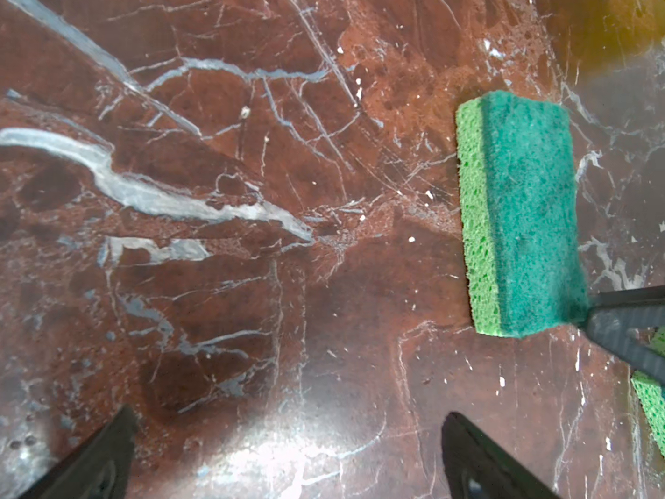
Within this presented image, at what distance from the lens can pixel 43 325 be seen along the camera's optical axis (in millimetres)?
88

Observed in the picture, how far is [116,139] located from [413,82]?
0.478ft

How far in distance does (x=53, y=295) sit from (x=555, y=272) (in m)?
0.23

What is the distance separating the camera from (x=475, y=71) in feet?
0.66

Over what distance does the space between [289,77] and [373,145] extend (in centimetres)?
5.0

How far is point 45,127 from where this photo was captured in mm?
92

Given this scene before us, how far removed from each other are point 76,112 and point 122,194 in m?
0.03

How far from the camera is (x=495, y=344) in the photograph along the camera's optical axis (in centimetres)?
19.5

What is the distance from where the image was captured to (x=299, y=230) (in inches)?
5.37

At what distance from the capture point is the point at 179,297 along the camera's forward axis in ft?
0.36

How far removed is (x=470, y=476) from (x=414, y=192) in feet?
0.39

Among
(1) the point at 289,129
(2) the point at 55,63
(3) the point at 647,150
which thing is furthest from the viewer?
(3) the point at 647,150

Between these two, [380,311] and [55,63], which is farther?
[380,311]

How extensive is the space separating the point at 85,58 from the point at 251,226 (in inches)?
3.13

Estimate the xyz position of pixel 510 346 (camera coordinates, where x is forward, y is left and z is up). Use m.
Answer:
(0.201, -0.102, -0.053)

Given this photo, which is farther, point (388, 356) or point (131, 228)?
point (388, 356)

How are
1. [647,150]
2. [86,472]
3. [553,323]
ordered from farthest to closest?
[647,150] → [553,323] → [86,472]

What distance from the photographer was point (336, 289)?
144 millimetres

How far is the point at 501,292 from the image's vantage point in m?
0.17

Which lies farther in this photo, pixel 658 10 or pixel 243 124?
pixel 658 10

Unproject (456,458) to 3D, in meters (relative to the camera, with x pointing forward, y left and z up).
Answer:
(0.091, -0.033, -0.053)

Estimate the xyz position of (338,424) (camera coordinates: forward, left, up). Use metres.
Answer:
(0.141, -0.002, -0.072)

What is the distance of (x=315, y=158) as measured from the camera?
14.3cm
